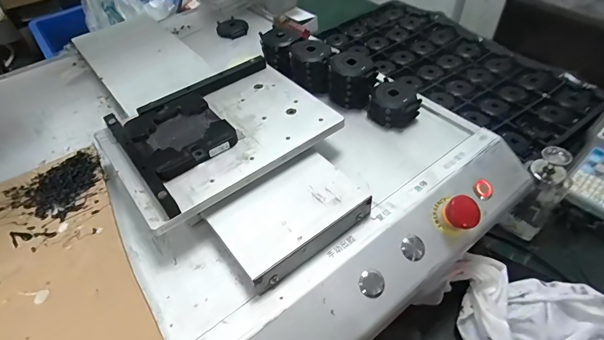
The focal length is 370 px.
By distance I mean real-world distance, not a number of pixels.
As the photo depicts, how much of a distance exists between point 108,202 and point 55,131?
0.16m

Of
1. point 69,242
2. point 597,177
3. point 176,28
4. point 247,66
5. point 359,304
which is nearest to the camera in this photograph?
point 359,304

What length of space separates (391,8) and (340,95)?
0.55 meters

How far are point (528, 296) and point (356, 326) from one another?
0.23 metres

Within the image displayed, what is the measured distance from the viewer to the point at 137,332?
0.865 feet

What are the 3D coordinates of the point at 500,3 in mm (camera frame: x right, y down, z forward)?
(731, -615, 1353)

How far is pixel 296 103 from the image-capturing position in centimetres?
37.7

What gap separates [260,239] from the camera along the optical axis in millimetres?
287

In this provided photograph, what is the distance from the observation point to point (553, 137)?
585 mm

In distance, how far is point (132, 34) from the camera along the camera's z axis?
545 mm

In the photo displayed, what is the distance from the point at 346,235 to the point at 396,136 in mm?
139

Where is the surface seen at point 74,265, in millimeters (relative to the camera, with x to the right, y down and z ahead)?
(-187, 78, 301)

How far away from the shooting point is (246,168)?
1.039 feet

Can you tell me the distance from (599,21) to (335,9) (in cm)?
73.9

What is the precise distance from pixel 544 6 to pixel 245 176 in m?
1.38

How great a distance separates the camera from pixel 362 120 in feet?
1.36

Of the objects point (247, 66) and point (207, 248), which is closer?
point (207, 248)

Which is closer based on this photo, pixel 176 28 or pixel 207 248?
pixel 207 248

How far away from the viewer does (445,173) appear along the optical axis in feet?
1.15

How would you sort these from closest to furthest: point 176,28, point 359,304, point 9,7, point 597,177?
point 359,304, point 597,177, point 176,28, point 9,7

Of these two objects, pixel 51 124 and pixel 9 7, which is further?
pixel 9 7

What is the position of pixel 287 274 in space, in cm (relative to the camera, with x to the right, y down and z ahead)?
(-1.2, 8.2, 28.7)

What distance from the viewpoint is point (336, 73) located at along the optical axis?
1.325ft
